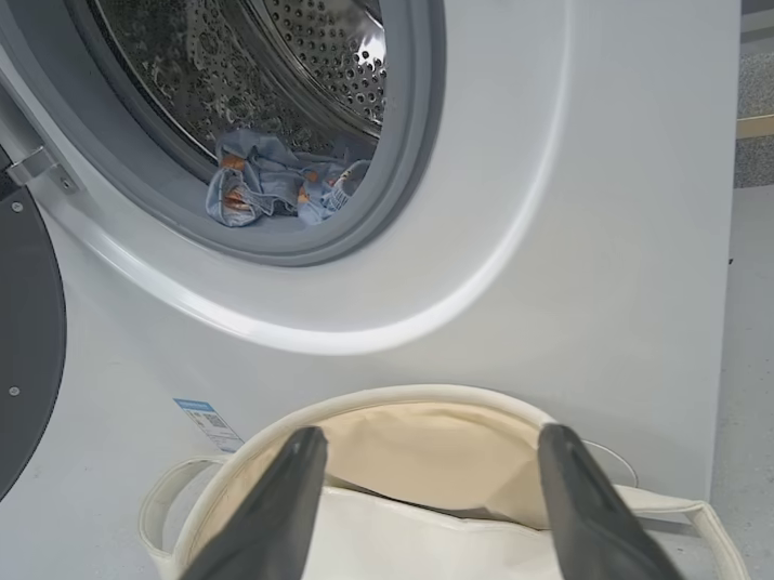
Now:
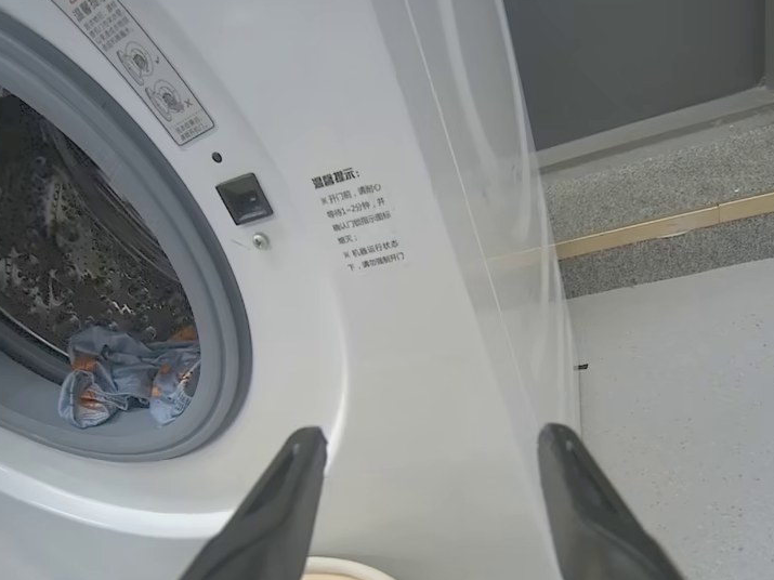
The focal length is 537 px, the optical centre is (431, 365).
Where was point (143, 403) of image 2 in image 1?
[289, 209]
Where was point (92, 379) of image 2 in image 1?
[240, 178]
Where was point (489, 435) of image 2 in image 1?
[696, 249]
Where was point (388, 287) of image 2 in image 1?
[637, 28]
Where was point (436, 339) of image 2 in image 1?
[675, 108]
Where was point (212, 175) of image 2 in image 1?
out of view
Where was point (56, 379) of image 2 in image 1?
[203, 177]
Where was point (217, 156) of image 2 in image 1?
out of view
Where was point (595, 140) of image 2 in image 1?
[772, 13]
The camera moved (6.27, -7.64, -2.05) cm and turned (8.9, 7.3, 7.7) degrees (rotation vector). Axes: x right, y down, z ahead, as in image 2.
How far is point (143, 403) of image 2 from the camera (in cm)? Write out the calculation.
Match in image 1: (289, 209)
Lens distortion: small
With the camera's turn undone = (289, 209) rotated by (-8.9, -7.3, -7.7) degrees = (204, 316)
Disparity in y = 316 - 403 = -87 px
Pixels from centre = 316 - 365 = -49 px
Depth = (focal length × move down - pixels from centre × move ahead) / disparity = (537 × (-7.64) - (-49) × (-2.05)) / (-87) = (-4102.68 - 100.45) / (-87) = -4203.13 / (-87) = 48.3 cm
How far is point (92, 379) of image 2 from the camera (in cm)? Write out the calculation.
Match in image 1: (240, 178)
Lens distortion: small
With the camera's turn undone = (240, 178) rotated by (-8.9, -7.3, -7.7) degrees = (149, 291)
Disparity in y = 291 - 379 = -88 px
Pixels from centre = 291 - 365 = -74 px
Depth = (focal length × move down - pixels from centre × move ahead) / disparity = (537 × (-7.64) - (-74) × (-2.05)) / (-88) = (-4102.68 - 151.7) / (-88) = -4254.38 / (-88) = 48.3 cm
